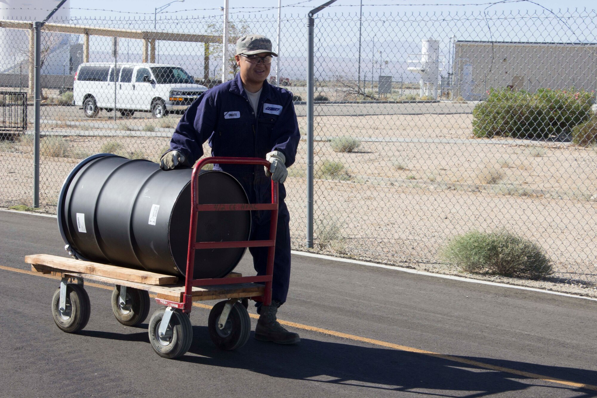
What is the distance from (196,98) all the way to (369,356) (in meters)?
2.17

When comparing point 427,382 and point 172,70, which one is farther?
point 172,70

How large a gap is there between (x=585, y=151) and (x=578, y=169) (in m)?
2.92

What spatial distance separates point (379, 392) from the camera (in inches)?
157

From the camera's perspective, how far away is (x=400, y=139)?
68.1 feet

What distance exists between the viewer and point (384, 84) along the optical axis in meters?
16.6

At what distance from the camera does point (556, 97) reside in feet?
60.7

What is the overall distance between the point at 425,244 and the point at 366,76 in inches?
189

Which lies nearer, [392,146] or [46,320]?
[46,320]

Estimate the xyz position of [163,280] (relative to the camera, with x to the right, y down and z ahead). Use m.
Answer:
(-0.86, 0.51, 4.28)

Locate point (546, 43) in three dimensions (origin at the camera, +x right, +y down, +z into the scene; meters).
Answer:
(2.77, -1.73, 7.53)

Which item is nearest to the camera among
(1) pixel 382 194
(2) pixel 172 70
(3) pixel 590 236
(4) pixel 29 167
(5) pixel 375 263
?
(5) pixel 375 263

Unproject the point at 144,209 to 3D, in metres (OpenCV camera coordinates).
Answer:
(-1.01, 0.07, 4.41)

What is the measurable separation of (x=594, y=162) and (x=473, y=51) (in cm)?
951

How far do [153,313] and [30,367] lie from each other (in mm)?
1130

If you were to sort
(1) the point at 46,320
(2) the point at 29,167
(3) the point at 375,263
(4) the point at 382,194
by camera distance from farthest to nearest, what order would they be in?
1. (2) the point at 29,167
2. (4) the point at 382,194
3. (3) the point at 375,263
4. (1) the point at 46,320

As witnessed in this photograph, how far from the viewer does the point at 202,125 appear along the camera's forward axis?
460 cm

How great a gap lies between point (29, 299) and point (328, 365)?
8.86ft

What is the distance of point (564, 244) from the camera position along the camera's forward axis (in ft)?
29.7

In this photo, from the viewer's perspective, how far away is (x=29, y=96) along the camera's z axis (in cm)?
3672

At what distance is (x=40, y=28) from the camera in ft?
31.7

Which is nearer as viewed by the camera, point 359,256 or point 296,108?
point 359,256

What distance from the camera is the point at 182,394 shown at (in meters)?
3.84
